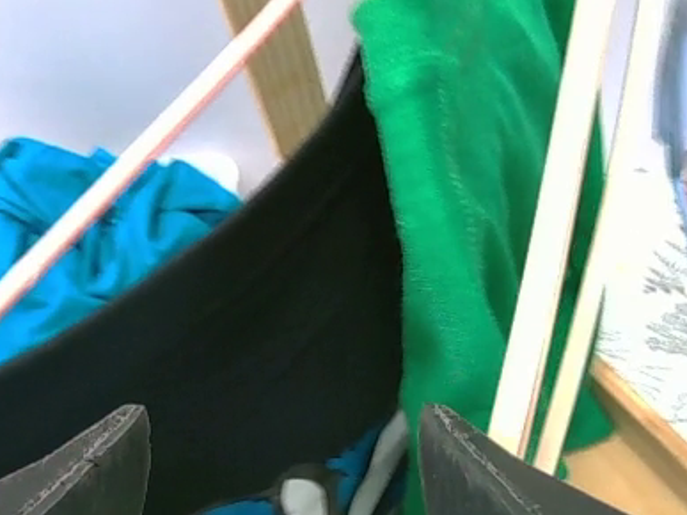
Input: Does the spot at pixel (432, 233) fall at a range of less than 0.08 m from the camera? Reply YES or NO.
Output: NO.
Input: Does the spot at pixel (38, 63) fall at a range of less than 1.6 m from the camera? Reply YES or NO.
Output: YES.
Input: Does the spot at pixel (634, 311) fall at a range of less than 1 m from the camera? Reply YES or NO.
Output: YES.
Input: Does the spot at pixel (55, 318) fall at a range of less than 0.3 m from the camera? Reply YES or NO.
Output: NO.
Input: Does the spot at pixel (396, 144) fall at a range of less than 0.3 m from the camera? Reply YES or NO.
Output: YES.
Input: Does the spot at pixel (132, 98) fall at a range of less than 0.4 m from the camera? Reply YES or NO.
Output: NO.
